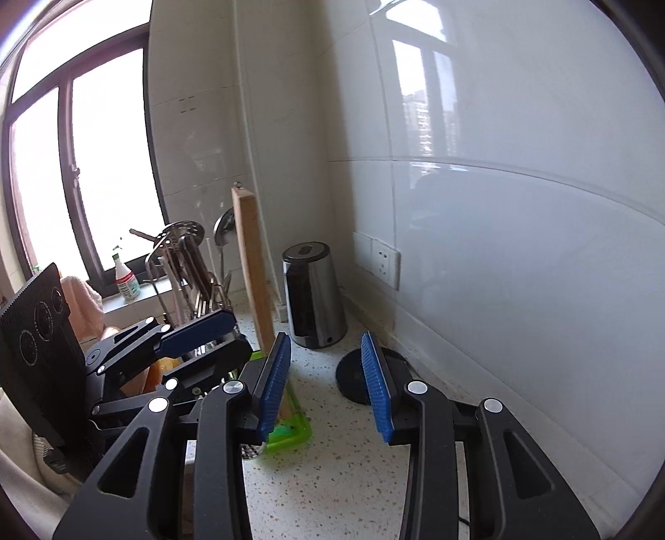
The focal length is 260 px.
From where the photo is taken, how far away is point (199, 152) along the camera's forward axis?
63.3 centimetres

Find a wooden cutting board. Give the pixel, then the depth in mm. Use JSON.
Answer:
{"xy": [254, 283], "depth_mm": 258}

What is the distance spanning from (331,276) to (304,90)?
486 millimetres

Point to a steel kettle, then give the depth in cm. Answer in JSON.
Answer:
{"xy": [314, 295], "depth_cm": 57.5}

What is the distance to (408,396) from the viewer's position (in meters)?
0.074

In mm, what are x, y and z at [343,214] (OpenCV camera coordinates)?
(41, -166, 649)

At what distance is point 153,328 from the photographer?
15.6cm

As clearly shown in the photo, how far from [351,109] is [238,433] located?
0.572 meters

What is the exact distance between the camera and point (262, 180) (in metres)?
0.587

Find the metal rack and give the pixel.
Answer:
(156, 266)

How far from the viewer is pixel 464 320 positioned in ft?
1.221

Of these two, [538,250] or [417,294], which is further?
[417,294]

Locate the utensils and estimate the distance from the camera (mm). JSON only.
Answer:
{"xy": [187, 258], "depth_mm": 329}

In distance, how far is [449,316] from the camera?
404mm

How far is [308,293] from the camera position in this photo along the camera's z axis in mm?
563

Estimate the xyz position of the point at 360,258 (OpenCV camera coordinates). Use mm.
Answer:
(80, -50, 633)

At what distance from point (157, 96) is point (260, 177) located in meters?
0.467

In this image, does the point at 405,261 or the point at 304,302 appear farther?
the point at 304,302

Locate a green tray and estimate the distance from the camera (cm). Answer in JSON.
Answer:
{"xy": [291, 432], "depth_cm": 39.7}

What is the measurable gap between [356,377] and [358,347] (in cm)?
11.2

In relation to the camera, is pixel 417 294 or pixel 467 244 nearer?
pixel 467 244

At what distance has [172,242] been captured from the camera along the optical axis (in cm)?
31.9
